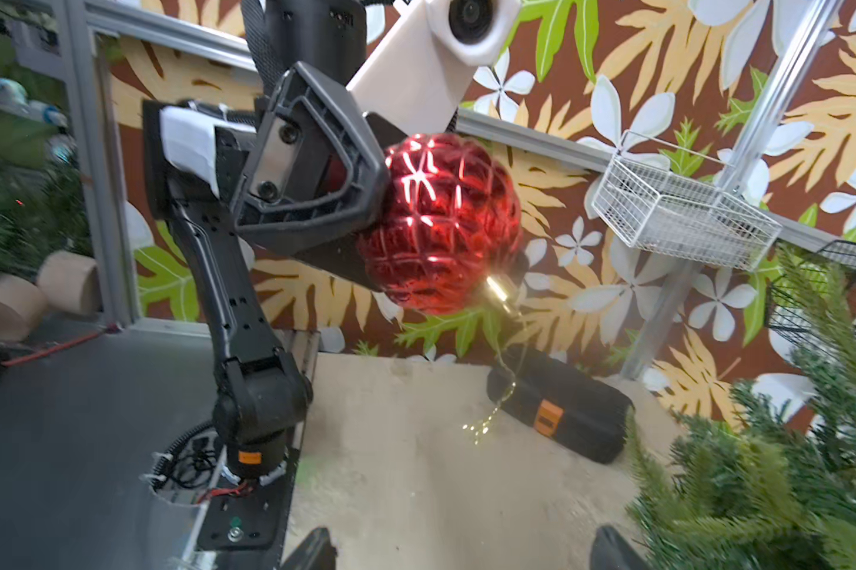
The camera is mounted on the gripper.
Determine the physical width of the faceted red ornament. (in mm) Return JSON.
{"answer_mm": 44}
